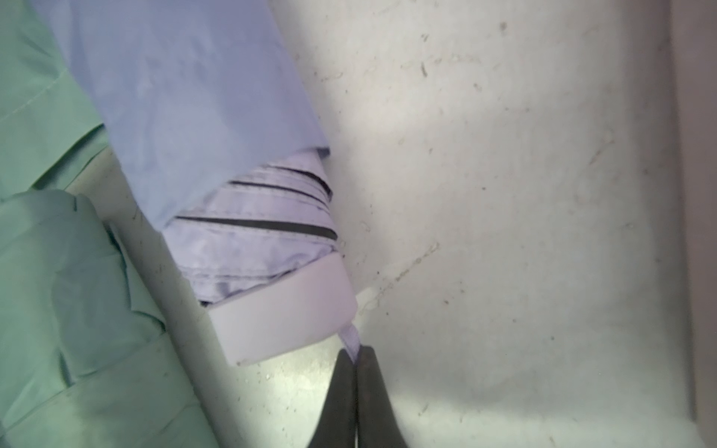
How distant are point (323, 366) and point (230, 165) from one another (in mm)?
86

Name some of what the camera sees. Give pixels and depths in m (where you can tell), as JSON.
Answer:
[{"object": "lilac umbrella", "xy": [256, 236], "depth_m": 0.077}, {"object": "pale blocky handle", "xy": [286, 314]}]

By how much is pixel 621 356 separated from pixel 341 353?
96mm

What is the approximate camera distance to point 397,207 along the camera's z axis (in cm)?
10.1

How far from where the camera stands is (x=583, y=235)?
0.09 metres

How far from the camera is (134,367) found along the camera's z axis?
97 millimetres

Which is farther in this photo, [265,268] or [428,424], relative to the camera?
[428,424]

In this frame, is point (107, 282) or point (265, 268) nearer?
point (265, 268)

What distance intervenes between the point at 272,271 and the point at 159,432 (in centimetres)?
8.0

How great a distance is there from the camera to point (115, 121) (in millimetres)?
80

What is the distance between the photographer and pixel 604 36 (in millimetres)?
84

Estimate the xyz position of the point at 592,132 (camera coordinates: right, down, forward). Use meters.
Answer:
(0.081, -0.028, 0.085)

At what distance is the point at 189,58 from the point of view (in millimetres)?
77

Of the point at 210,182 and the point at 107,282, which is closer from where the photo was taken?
the point at 210,182

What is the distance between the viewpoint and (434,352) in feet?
0.33

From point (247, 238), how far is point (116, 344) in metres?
0.07

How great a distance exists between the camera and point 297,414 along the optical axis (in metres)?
0.11

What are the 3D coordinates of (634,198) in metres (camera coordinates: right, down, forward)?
(0.093, -0.007, 0.083)
